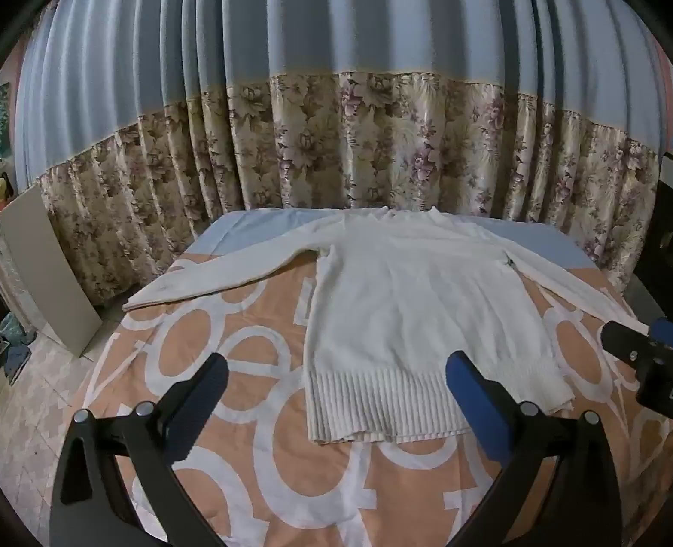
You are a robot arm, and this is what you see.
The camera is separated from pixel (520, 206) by 0.722 m.
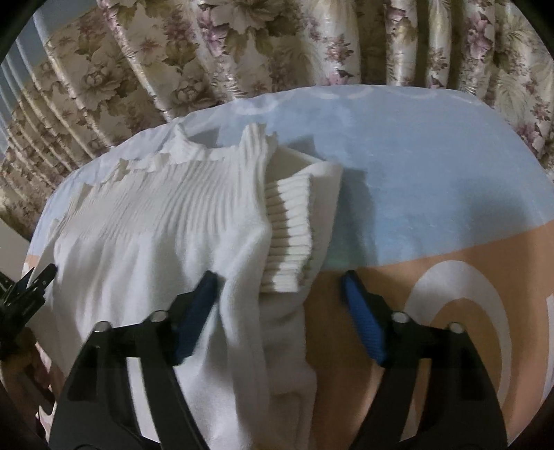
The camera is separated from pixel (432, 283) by 0.097 m.
